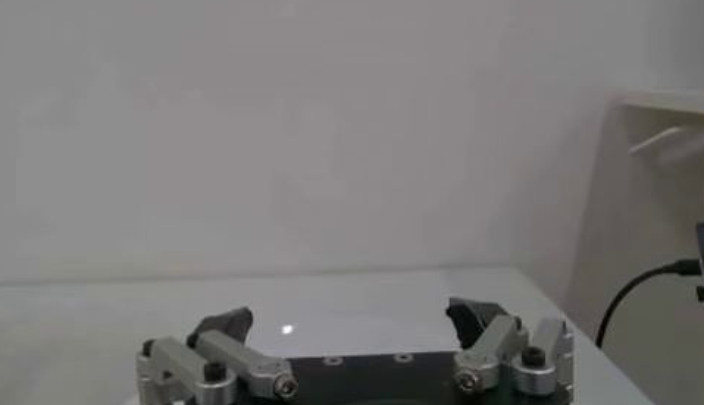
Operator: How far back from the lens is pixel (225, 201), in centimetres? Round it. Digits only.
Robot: 59
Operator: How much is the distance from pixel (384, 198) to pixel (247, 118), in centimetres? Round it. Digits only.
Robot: 19
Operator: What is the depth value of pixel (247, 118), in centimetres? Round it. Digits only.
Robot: 56
